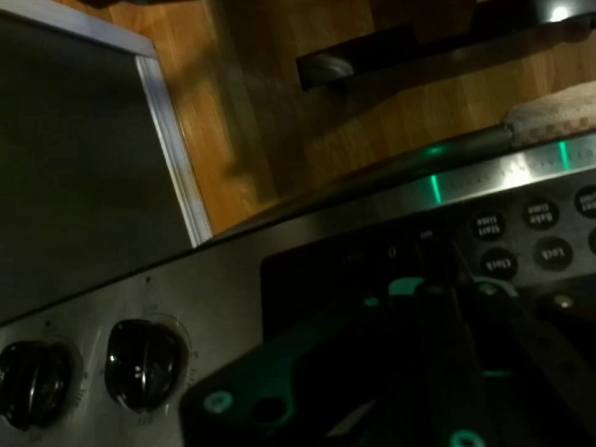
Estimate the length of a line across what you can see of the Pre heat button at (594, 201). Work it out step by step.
Actual size ≈ 1.7 cm
Edges: (594, 185), (594, 218)
Size in the image = 218 - 185 = 33 px
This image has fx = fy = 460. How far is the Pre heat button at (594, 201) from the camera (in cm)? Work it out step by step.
Distance = focal length · actual size / size in the image = 460 · 1.7 / 33 = 23.7 cm
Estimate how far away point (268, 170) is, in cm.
115.5
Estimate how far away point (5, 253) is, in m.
0.674
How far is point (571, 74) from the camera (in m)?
0.988
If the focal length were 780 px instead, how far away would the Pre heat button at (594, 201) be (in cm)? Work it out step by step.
Distance = focal length · actual size / size in the image = 780 · 1.7 / 33 = 40.2 cm
